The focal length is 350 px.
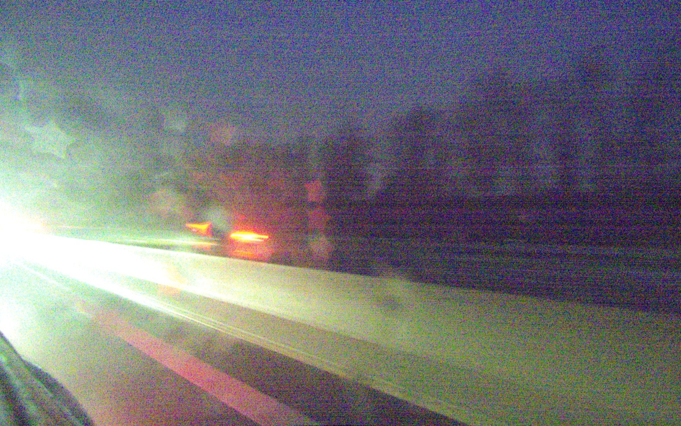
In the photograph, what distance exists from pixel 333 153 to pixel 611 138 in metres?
29.1

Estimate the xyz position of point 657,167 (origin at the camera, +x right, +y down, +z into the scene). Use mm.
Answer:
(27278, -3685, 30008)

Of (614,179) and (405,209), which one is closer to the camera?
(614,179)

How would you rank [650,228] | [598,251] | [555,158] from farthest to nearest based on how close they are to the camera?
[555,158], [650,228], [598,251]

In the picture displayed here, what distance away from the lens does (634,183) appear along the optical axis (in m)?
29.2

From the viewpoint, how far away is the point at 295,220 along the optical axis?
53353 mm

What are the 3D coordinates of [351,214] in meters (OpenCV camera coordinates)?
(2.11, 0.35, 46.76)

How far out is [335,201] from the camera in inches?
1918

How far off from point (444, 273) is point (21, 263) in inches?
622

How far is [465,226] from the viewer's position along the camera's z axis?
114ft

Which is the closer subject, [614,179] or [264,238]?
[264,238]

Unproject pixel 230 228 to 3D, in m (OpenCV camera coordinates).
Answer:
(-17.86, 2.78, 59.98)

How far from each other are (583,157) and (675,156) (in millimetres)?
6342

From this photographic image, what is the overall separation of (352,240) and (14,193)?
3425cm

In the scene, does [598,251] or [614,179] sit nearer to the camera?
[598,251]

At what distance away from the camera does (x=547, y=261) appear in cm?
2540

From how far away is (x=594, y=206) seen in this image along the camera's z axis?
2878 cm

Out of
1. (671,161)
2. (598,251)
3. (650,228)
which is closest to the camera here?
(598,251)

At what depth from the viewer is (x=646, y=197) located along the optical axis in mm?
26747

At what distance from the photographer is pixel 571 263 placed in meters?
24.4

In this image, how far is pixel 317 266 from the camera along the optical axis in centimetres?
1611

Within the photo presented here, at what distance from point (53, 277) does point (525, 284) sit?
1394 centimetres

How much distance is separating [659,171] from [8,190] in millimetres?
39762
